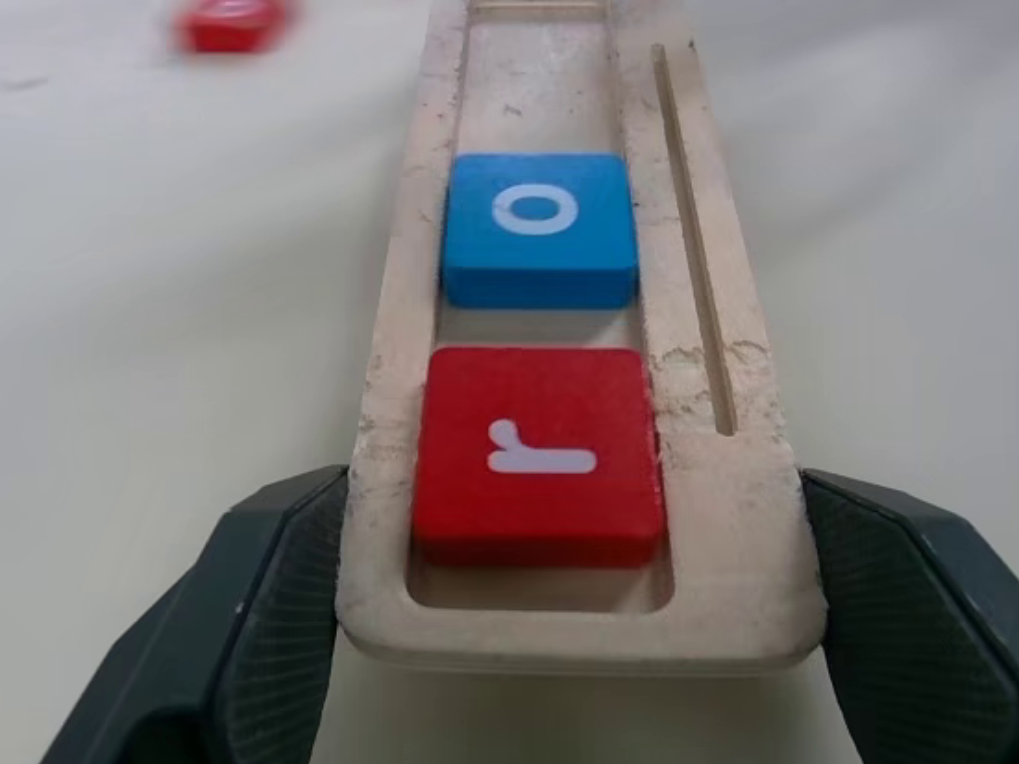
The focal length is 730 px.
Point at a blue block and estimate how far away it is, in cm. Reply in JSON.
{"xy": [540, 235], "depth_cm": 12.1}
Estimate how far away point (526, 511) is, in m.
0.089
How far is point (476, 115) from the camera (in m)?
0.154
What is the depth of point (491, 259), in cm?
11.8
